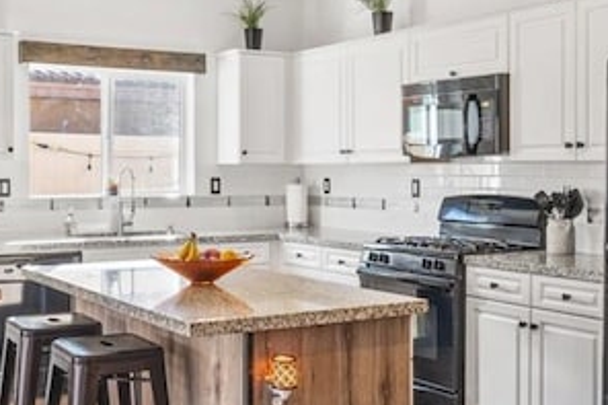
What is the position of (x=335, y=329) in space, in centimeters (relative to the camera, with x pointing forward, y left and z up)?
(281, -10, -39)

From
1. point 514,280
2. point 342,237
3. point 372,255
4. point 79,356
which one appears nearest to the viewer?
point 79,356

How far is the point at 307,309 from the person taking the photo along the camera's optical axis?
2684 mm

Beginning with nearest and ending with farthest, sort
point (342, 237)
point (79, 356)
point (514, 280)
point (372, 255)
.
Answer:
point (79, 356), point (514, 280), point (372, 255), point (342, 237)

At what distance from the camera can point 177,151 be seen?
255 inches

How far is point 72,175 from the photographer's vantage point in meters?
6.01

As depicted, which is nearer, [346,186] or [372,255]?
[372,255]

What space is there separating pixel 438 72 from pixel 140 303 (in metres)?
2.90

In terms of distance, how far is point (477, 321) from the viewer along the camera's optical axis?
14.8 ft

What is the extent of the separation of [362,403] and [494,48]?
2.59 m

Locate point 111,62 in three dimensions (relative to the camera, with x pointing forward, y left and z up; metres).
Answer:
(6.04, 1.28, 0.93)

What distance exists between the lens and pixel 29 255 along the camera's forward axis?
17.0ft

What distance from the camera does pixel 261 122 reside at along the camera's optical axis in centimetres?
637

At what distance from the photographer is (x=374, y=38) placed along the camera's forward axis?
5.71 meters

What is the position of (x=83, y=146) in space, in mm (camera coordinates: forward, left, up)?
(6058, 1482, 372)

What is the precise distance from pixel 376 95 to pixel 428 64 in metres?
0.49

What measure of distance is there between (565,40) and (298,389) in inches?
99.4

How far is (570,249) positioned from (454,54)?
123 centimetres

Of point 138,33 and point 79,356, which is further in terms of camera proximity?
point 138,33

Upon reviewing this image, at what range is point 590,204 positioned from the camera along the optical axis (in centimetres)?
473

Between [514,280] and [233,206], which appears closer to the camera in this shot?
[514,280]

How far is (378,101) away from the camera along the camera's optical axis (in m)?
5.67

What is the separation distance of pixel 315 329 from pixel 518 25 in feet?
8.38
